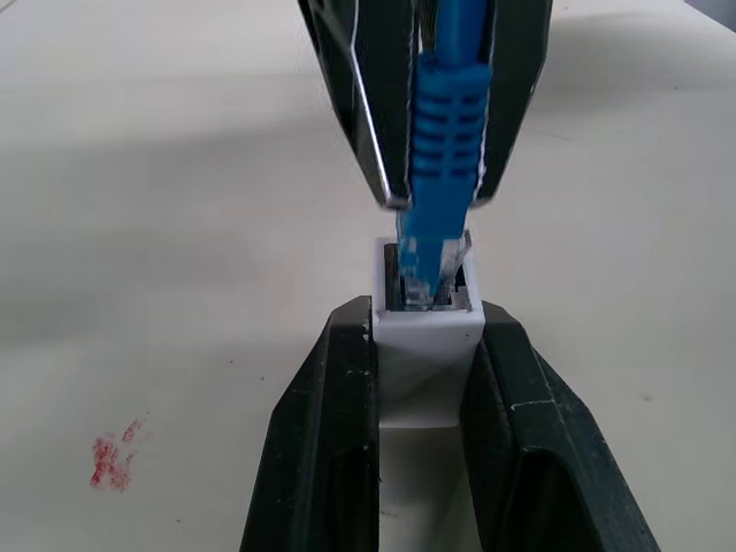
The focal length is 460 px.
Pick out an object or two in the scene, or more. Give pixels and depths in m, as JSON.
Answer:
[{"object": "white coupler", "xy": [428, 328], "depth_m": 0.072}]

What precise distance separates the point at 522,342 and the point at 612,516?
0.026 m

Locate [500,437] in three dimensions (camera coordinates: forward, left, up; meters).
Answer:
(0.063, -0.018, -0.022)

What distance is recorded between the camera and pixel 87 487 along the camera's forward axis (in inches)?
3.57

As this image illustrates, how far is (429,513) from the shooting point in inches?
3.25

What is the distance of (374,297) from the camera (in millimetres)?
76

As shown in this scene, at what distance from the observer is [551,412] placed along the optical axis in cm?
6.3

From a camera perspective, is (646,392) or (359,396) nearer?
(359,396)

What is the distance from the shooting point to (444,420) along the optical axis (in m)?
0.087

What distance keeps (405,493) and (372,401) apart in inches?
1.25

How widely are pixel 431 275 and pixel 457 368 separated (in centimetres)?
1.8

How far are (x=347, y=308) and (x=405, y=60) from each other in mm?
41

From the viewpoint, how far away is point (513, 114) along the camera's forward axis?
60 millimetres

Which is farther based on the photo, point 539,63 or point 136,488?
point 136,488

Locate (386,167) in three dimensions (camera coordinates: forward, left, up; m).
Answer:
(0.061, -0.002, 0.015)

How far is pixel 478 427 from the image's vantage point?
0.234ft

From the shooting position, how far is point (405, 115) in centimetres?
6.0
